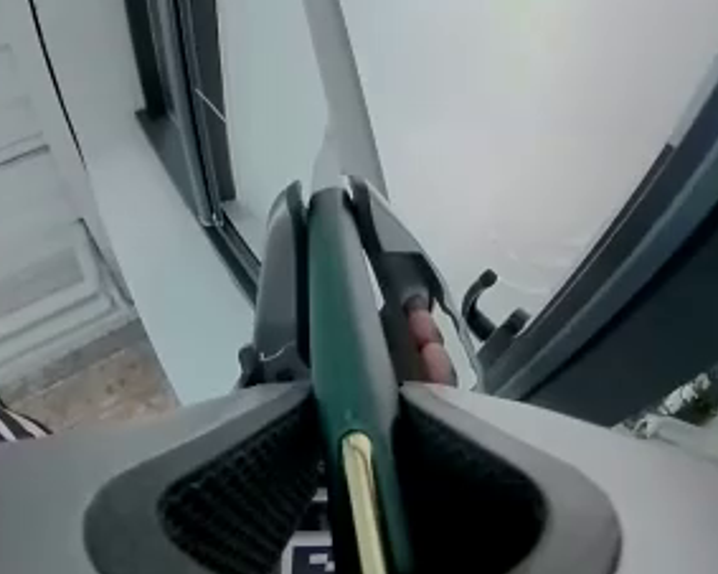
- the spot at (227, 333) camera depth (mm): 889
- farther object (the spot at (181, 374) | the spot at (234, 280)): spot at (234, 280)
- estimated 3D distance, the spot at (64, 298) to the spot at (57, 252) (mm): 353
